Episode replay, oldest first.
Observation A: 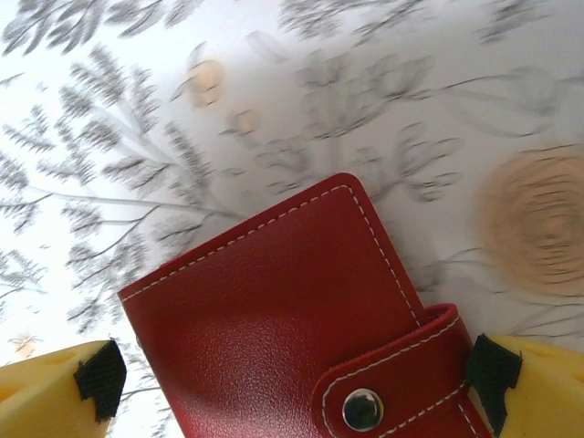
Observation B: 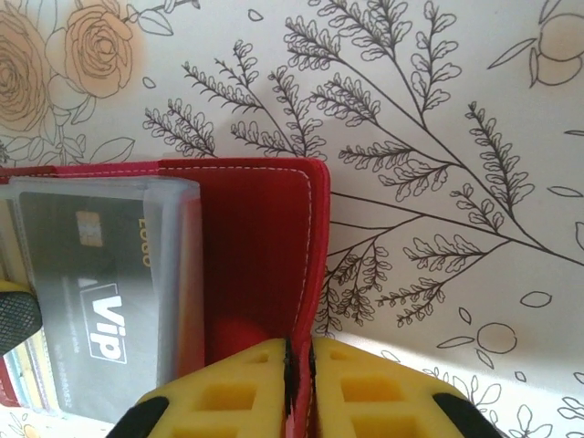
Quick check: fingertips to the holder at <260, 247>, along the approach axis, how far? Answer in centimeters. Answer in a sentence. The approach depth from the fingertips to the holder at <260, 247> is about 1.9 cm.
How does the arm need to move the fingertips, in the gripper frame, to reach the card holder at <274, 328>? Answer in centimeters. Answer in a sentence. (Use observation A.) For the jaws to reach the card holder at <274, 328>, they need to travel 0.7 cm to the left, 0.4 cm up and 0.5 cm forward.
